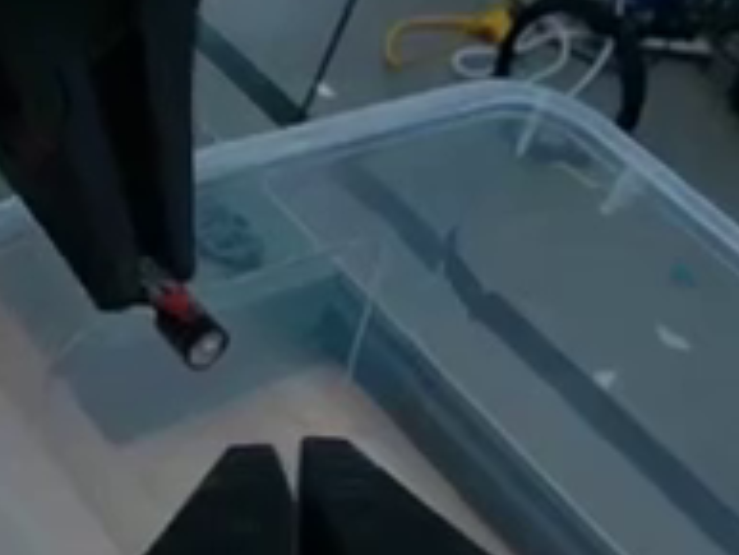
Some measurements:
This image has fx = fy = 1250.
pixel [403, 453] or pixel [714, 181] nearer camera = pixel [403, 453]
camera-to-pixel [151, 288] distance (centimeters) = 24.9
shallower of pixel [656, 143] and pixel [36, 507] = pixel [36, 507]
direct distance pixel [36, 507]–pixel [656, 143] (centimeters) = 206.7
depth reading for pixel [606, 315] (centimeters) = 41.9
pixel [151, 288] to pixel [403, 453] dist (centimeters) = 25.3
